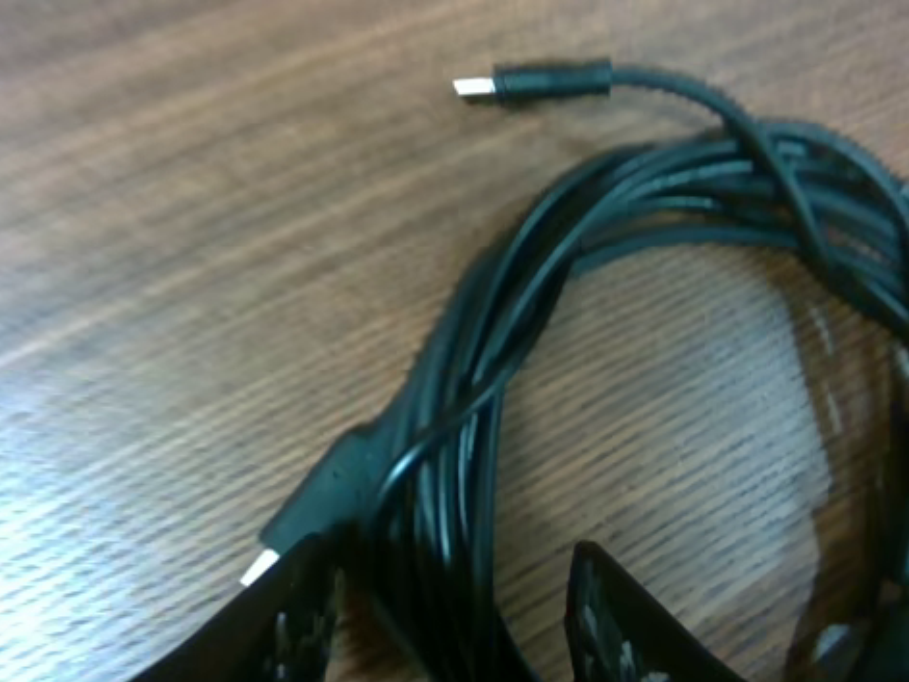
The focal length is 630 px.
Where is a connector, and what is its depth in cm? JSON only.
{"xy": [542, 79], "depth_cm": 12.3}
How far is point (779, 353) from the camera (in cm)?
12.7
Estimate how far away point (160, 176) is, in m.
0.11
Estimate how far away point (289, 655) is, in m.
0.07
